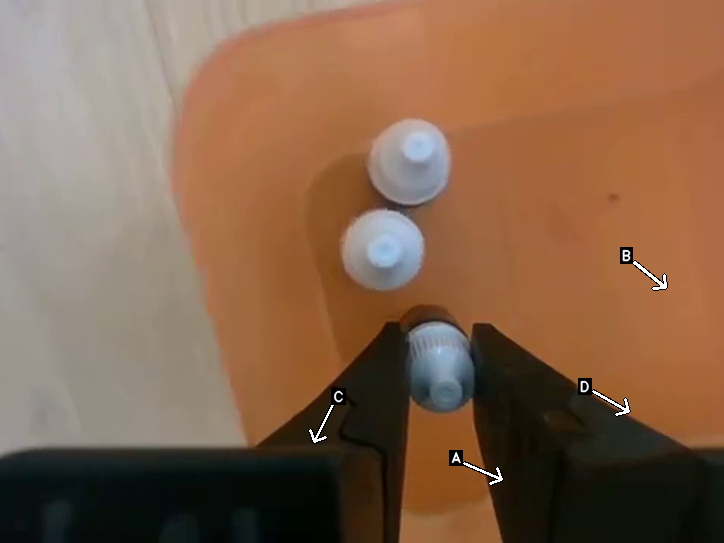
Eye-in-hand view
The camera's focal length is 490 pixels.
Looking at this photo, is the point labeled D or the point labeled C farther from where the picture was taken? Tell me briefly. The point labeled D, I'd say.
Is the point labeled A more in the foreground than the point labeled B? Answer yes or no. yes
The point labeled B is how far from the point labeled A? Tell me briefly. About 0.09 meters.
